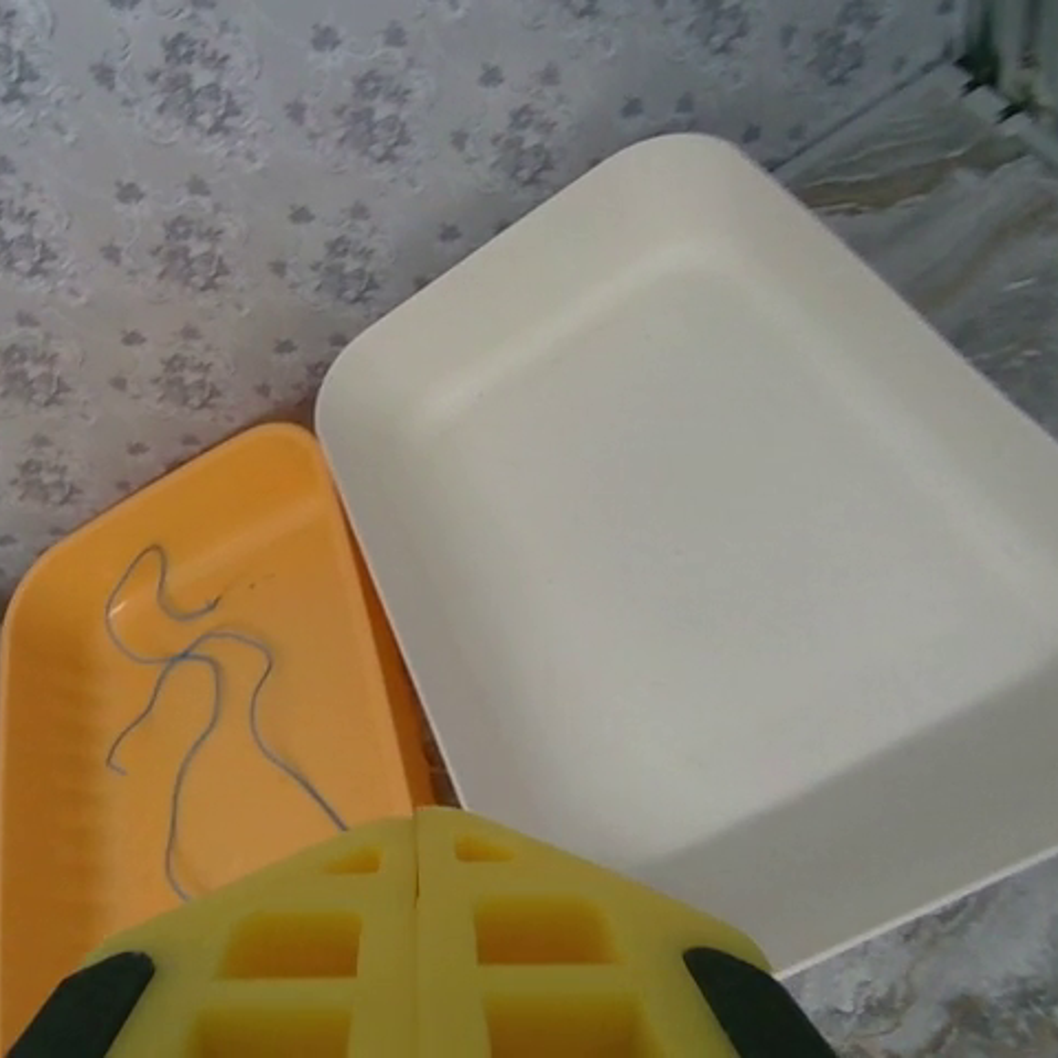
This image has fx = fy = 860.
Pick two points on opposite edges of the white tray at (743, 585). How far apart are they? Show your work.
True size ~ 25.3 cm
Edge pixels: (421, 691), (1023, 417)
Size in pixels = sqrt((1023 - 421)**2 + (691 - 417)**2) = 661 px
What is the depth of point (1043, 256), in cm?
40.1
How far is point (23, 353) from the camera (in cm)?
46.1
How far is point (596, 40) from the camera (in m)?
0.419
